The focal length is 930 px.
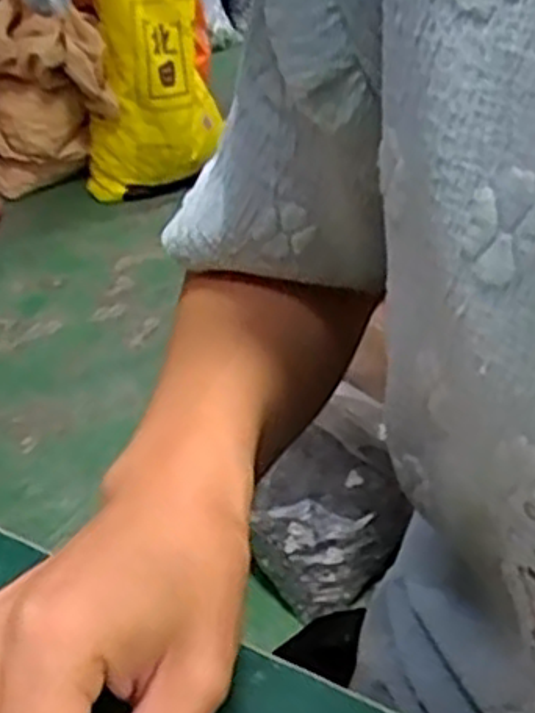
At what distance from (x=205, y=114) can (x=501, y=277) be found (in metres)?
1.941

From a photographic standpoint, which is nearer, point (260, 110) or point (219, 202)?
point (260, 110)

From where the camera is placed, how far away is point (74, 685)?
0.197 m

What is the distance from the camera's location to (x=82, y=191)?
2.152 metres

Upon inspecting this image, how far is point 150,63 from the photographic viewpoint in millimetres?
1949

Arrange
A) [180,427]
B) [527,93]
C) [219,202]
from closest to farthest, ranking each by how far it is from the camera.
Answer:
[527,93], [180,427], [219,202]

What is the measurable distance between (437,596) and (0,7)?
1.847m

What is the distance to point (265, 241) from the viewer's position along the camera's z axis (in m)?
0.345

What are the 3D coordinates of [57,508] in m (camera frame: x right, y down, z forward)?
(-0.314, 0.227, 1.352)

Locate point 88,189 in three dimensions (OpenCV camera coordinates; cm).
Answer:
(-40.8, -36.9, 215.8)

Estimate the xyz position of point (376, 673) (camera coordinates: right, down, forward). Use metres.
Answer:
(0.046, 0.133, 0.378)

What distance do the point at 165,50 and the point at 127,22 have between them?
11.5cm

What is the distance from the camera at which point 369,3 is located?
265 mm

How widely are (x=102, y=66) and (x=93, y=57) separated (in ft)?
0.093

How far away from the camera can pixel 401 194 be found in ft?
0.817

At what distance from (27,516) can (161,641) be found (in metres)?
1.194

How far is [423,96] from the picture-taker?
23.0 cm

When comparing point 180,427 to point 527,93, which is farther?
point 180,427

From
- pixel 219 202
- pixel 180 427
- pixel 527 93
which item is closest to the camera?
pixel 527 93

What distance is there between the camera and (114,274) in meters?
1.926

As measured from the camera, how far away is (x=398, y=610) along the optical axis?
384 mm

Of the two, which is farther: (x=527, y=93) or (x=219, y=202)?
(x=219, y=202)

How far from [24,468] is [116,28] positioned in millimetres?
918
